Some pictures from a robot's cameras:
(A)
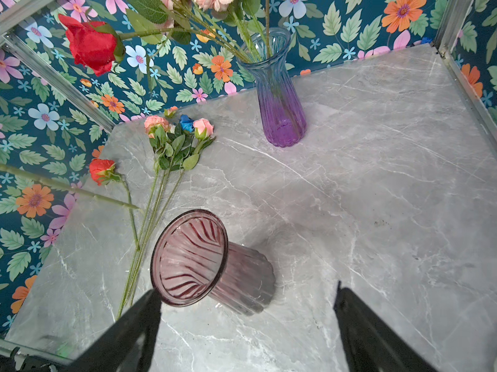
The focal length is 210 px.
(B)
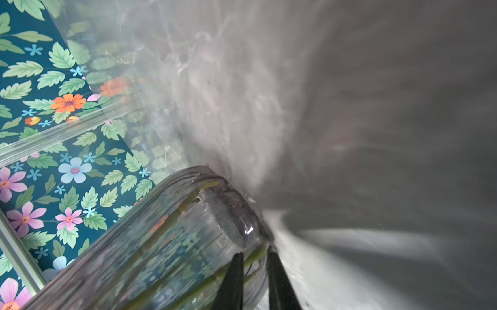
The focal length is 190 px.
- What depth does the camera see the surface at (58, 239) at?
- Estimated at 0.626 meters.
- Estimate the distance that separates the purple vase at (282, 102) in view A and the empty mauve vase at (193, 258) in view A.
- approx 0.325 meters
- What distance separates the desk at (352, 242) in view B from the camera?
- Looks like 0.067 meters.
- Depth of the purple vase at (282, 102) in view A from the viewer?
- 0.426 meters.
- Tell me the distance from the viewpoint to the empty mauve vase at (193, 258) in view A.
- I'd estimate 0.274 meters.
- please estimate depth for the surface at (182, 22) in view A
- The camera is 0.280 meters from the surface at (182, 22) in view A.
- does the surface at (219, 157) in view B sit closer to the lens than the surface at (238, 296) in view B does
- no
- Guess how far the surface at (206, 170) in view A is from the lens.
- The surface at (206, 170) in view A sits about 0.577 meters away.
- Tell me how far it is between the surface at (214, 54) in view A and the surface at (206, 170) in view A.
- Close to 0.346 meters.
